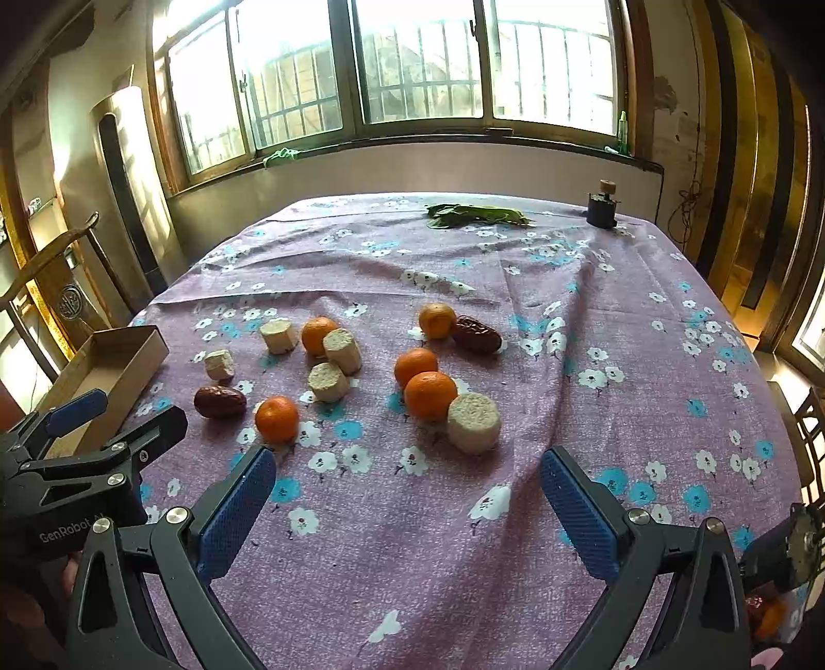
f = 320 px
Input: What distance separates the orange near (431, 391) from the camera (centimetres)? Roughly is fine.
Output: Roughly 20 centimetres
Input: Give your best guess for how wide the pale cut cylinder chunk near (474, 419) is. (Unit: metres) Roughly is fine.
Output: Roughly 0.03 metres
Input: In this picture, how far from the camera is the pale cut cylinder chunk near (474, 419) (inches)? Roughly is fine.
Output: Roughly 7 inches
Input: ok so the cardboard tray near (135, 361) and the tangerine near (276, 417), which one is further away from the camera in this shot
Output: The cardboard tray
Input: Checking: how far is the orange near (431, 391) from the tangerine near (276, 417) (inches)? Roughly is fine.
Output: Roughly 4 inches
